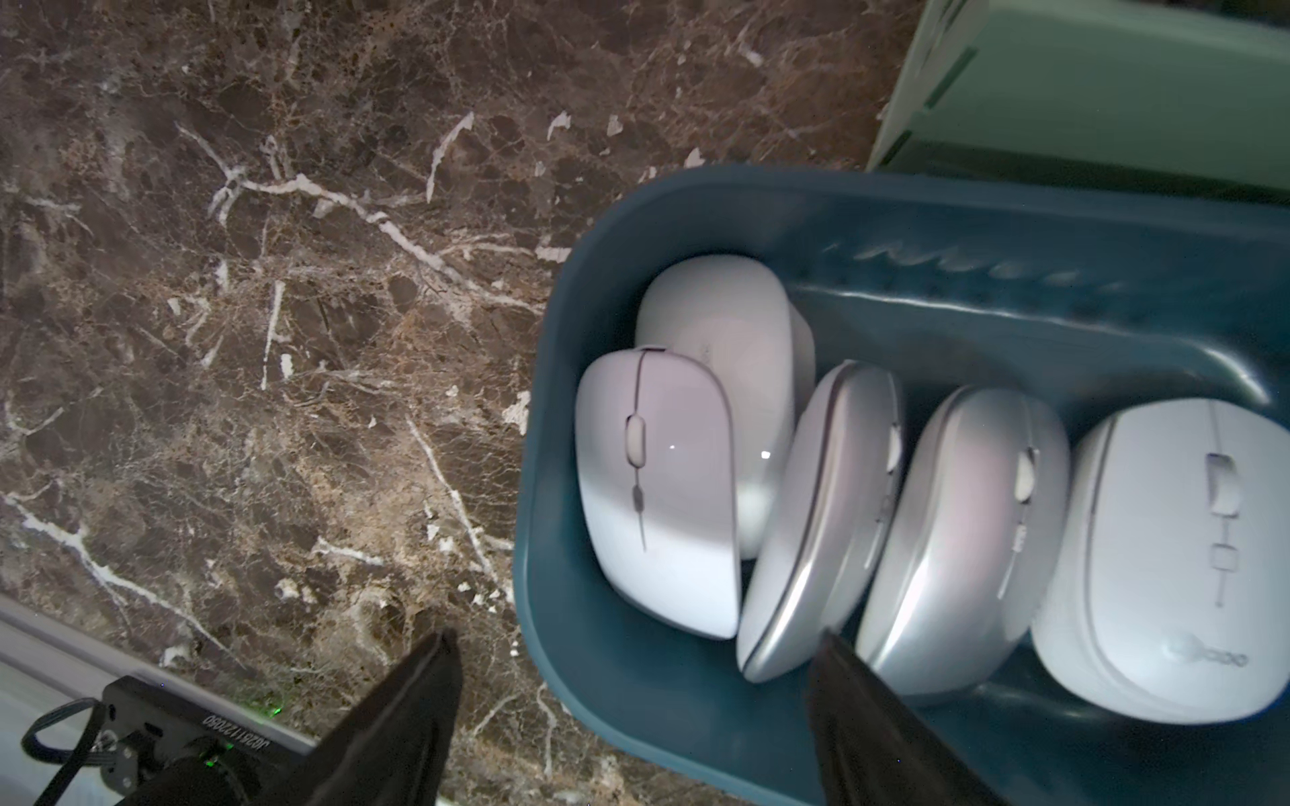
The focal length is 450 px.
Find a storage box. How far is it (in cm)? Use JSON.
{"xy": [1099, 300], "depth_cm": 14.7}
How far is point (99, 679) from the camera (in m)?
0.295
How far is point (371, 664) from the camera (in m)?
0.243
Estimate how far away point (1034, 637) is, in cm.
15.7
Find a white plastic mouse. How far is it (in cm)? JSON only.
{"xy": [965, 572], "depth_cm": 13.8}
